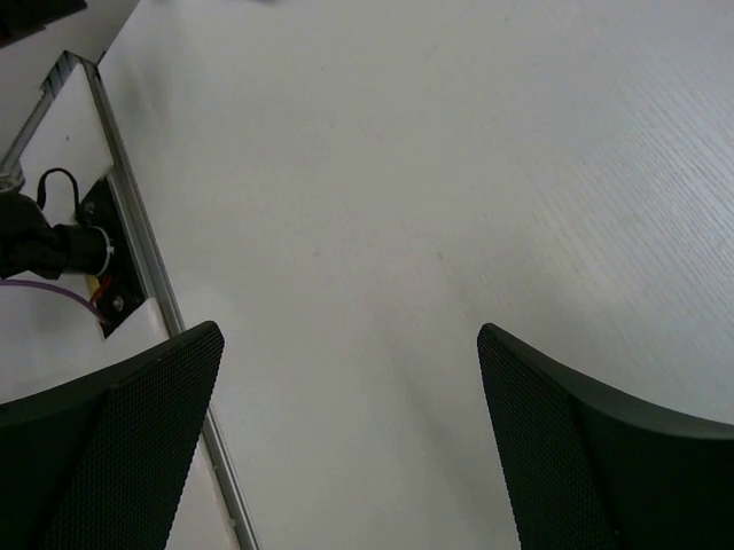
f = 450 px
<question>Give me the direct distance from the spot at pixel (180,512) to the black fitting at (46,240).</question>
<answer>34.3 centimetres</answer>
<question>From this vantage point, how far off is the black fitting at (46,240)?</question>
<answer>50.0 centimetres</answer>
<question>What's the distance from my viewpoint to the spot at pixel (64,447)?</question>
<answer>7.3 centimetres</answer>
